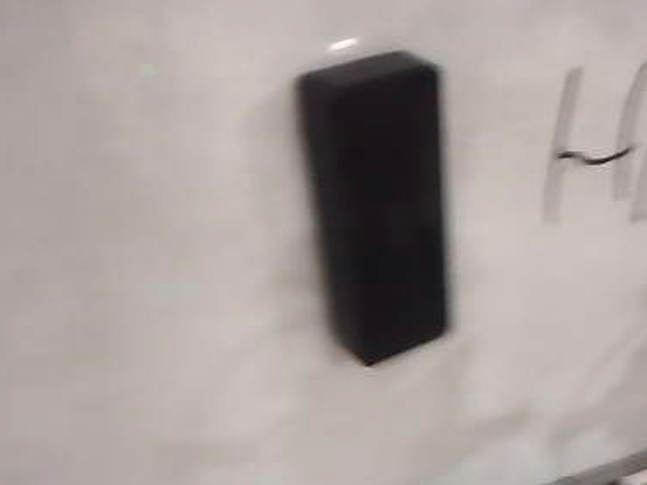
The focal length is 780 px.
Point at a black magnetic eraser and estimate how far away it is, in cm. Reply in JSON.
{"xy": [370, 110], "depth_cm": 29.5}
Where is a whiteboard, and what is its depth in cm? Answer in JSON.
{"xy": [98, 418], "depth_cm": 32.7}
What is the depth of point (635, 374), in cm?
51.5
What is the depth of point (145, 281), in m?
0.306
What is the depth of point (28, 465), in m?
0.321
